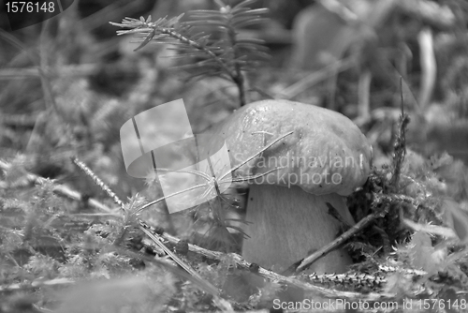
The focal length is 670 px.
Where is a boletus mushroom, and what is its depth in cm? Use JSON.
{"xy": [295, 179], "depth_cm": 29.4}
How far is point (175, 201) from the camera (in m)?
0.328
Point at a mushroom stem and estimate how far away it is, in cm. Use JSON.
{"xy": [293, 228], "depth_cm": 31.9}
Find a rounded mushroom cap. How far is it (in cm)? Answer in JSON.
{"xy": [299, 151], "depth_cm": 29.5}
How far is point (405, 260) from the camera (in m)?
0.290
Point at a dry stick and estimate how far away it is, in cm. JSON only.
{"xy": [281, 277], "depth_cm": 28.6}
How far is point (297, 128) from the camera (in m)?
0.298
